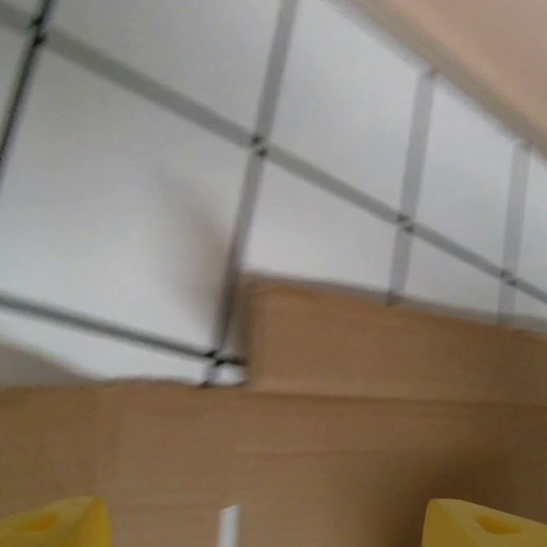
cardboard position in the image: <369, 462>
